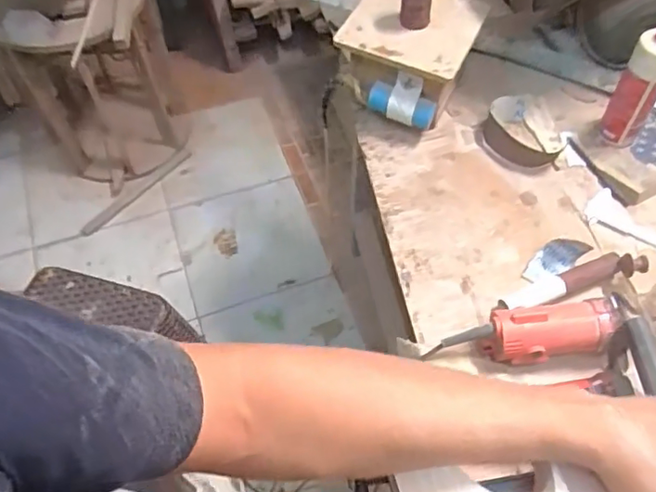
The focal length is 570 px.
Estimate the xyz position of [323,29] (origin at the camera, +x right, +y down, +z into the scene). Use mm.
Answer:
(-9, -716, 1948)

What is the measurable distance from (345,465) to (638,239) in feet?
2.269

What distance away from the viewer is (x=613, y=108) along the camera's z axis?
91.9cm

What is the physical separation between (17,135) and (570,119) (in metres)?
1.588

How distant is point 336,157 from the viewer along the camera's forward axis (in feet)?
5.932

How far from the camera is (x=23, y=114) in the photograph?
1.837 meters

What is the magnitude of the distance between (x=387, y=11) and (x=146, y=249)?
1029 mm

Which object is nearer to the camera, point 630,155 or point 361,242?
point 630,155

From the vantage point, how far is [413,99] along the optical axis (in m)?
0.918

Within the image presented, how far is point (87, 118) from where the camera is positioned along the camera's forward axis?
187.5cm

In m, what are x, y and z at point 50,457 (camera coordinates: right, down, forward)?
(-0.117, 0.090, 0.244)

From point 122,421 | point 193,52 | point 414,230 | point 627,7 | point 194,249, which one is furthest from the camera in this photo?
point 193,52

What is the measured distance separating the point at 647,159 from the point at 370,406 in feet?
2.690

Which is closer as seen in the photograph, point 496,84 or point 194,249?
point 496,84

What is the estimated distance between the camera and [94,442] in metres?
0.254

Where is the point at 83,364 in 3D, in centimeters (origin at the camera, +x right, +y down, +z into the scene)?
(-10.9, 5.4, 26.1)

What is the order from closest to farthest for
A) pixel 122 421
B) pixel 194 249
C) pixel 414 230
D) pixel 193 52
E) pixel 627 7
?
1. pixel 122 421
2. pixel 414 230
3. pixel 627 7
4. pixel 194 249
5. pixel 193 52

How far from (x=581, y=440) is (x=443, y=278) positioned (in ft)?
1.609

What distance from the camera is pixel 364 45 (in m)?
0.897

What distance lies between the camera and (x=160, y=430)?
0.911ft

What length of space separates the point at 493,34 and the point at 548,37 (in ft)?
0.348

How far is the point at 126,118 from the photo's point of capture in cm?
187.4

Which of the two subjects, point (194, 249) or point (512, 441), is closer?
point (512, 441)
